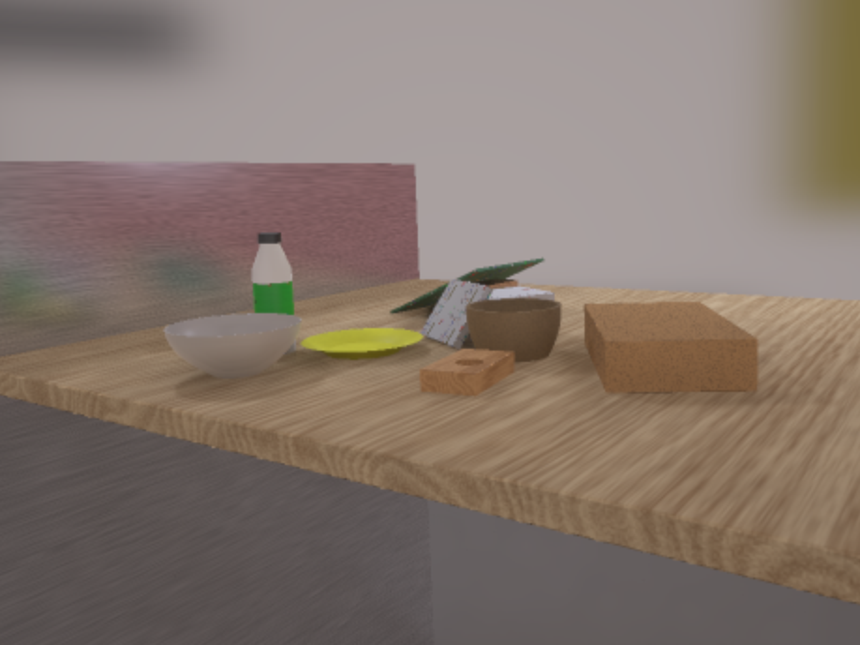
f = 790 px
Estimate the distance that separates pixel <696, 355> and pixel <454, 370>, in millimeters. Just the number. 237
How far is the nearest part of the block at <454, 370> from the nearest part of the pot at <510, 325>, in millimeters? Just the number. 30
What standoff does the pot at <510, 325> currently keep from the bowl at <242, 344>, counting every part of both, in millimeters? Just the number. 195
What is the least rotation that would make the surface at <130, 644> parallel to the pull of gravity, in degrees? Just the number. 0
